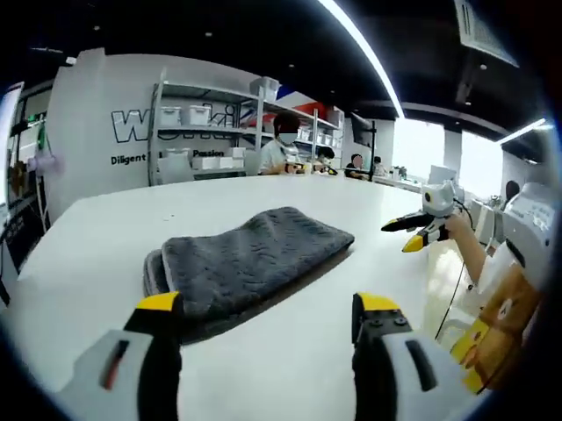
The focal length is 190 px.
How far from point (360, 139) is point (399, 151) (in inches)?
176.38

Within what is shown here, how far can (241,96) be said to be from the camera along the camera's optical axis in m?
2.28

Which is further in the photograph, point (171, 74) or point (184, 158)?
point (171, 74)

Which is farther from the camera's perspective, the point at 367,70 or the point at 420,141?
the point at 420,141

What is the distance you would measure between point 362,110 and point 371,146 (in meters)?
4.12

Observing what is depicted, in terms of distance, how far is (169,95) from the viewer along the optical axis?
1856 millimetres

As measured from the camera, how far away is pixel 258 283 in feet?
0.69

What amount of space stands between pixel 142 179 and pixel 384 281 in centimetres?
278.1

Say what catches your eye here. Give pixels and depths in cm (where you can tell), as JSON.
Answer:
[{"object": "wall shelving", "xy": [206, 128], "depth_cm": 194.3}, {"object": "white table", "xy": [105, 237]}, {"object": "grey towel", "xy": [248, 263], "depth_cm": 24.7}]

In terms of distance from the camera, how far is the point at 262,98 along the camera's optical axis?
239.7cm

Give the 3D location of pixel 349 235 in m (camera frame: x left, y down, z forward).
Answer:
(-0.151, 0.049, 0.352)

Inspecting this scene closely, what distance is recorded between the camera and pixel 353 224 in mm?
503

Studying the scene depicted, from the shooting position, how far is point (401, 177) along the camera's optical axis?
3403mm

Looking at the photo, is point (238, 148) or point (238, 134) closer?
point (238, 148)

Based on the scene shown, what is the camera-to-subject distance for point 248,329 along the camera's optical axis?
0.569 feet

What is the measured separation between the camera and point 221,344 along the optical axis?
0.487ft

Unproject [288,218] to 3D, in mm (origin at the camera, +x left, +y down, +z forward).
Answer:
(-29, 16, 391)

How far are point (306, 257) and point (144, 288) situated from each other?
0.25m
